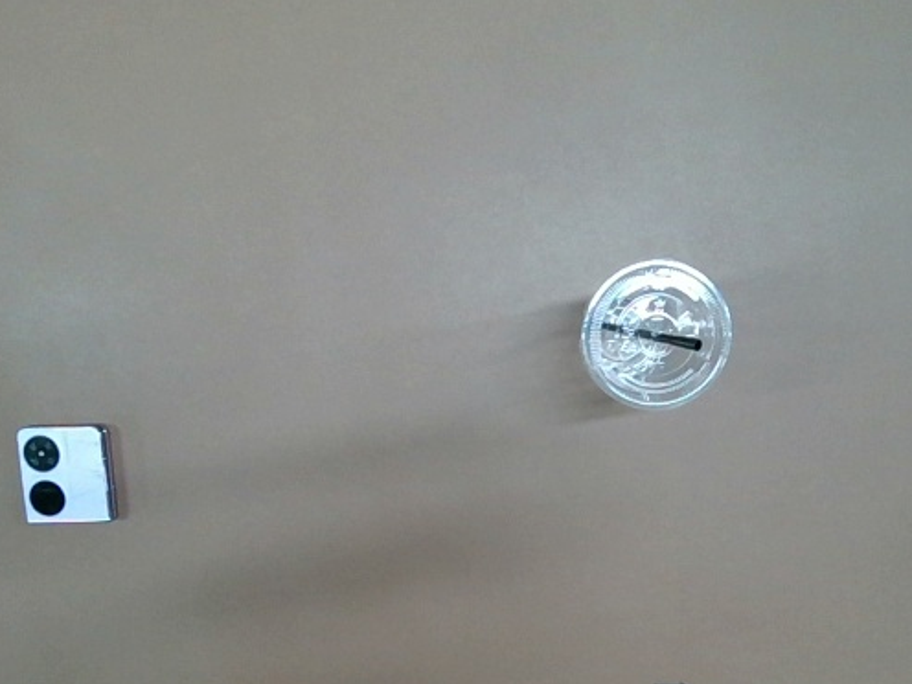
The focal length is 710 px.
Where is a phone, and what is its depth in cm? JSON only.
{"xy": [68, 482], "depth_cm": 61.8}
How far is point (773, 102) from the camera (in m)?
0.572
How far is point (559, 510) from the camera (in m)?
0.631
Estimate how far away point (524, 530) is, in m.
0.635
